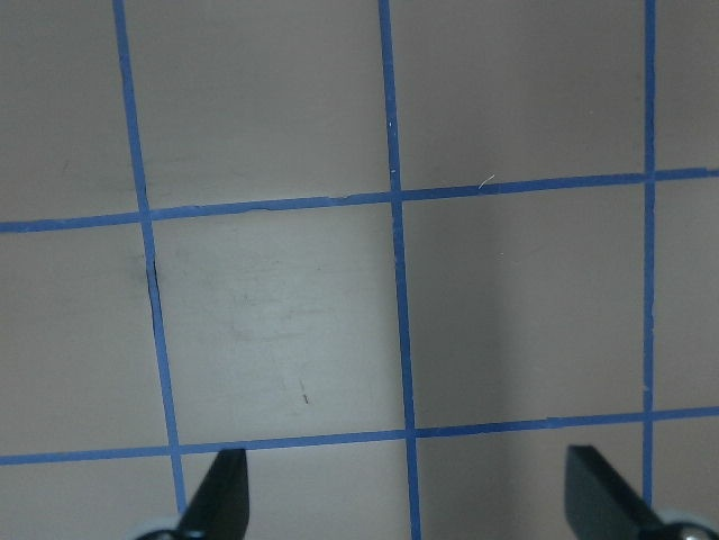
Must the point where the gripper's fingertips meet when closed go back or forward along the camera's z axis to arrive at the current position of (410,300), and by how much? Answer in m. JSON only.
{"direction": "forward", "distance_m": 0.349}

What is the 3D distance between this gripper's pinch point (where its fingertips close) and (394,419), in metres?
0.38

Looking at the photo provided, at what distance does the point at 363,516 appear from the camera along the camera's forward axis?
0.54 metres

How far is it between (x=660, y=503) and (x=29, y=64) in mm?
757

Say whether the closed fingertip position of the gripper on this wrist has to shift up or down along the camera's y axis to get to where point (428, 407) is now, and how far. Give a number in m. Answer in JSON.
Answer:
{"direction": "down", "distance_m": 0.081}

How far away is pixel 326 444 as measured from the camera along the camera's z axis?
1.737ft

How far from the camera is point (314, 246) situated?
1.648 feet

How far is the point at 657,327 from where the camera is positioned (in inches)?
20.19

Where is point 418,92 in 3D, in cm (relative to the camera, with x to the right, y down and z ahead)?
(5.0, -16.4, 48.3)

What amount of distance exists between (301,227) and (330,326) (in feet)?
0.33

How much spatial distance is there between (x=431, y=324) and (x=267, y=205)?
0.646 feet

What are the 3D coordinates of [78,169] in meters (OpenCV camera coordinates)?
(-0.272, -0.095, 0.492)

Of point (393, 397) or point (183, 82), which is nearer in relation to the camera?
point (183, 82)

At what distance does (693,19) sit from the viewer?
1.552 ft

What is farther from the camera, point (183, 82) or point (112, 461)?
point (112, 461)

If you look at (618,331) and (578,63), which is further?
(618,331)

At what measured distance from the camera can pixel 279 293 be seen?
50.8cm

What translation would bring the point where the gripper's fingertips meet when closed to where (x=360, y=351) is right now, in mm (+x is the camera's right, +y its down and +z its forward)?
(-16, 23, 356)

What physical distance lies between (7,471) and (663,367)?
0.68 m

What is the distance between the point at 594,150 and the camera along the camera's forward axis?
0.49m

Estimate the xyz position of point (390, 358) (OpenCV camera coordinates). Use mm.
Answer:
(26, 89, 517)

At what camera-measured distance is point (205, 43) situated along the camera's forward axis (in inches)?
18.75

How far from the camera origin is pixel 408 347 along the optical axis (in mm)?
515

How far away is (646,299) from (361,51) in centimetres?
36.4

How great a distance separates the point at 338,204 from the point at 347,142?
5.8 centimetres
